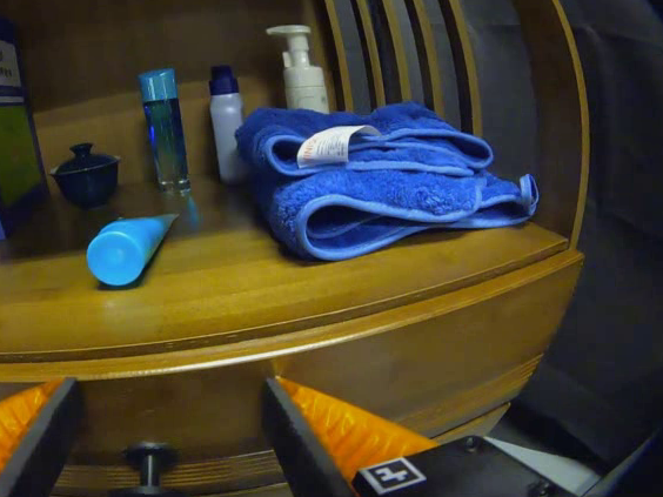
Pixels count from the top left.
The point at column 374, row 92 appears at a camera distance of 40.3 centimetres.
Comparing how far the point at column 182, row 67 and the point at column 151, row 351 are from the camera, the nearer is the point at column 151, row 351.
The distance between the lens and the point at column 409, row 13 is 29.8 centimetres.
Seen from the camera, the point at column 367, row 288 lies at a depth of 17.6 centimetres.
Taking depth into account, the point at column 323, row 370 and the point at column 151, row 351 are 6.9 centimetres apart.
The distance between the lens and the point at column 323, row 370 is 14.8 centimetres.
